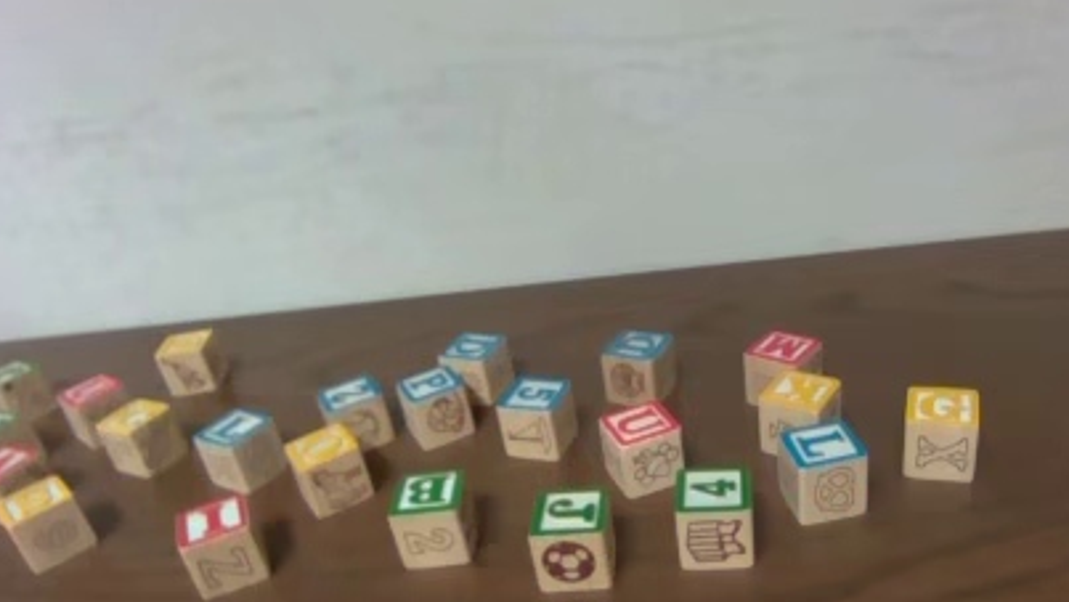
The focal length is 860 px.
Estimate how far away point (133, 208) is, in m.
0.61
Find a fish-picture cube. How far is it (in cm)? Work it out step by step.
Pixel: (537, 407)
Opposite edges: (537, 377), (537, 457)
Span in the image = 457 - 377 = 80 px
True span: about 4.0 cm
Distance from the camera = focal length * true span / span in the image = 860 * 4.0 / 80 = 43.0 cm
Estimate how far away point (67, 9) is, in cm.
54.5
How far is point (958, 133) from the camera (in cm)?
56.6
